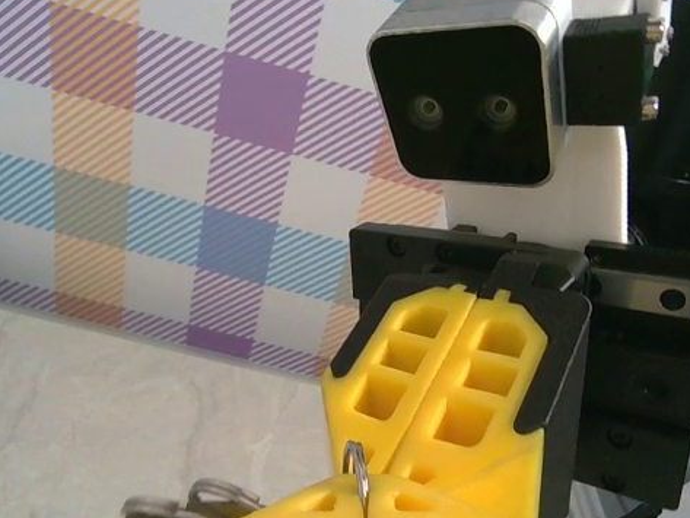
What's the distance from my viewpoint to the spot at (x=461, y=292)? (in m) Tell me briefly.
Looking through the camera, the spot at (x=461, y=292) is about 0.140 m away.

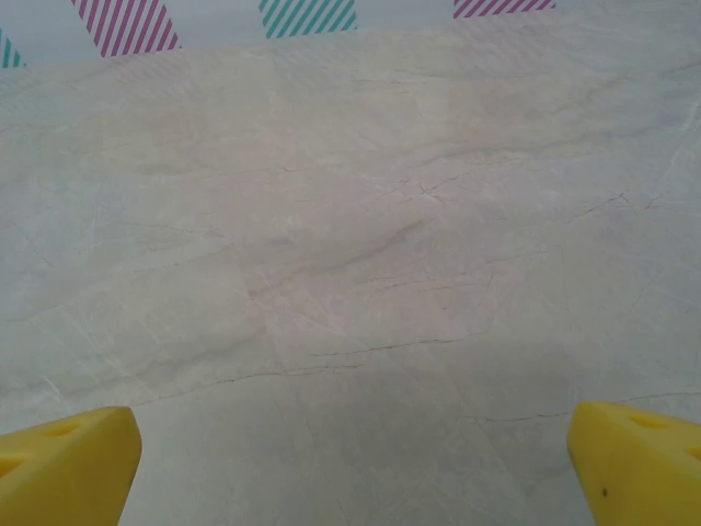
What's the distance from my viewpoint to the spot at (x=330, y=326)? (in m) Tell me briefly.
Looking through the camera, the spot at (x=330, y=326) is about 0.190 m away.

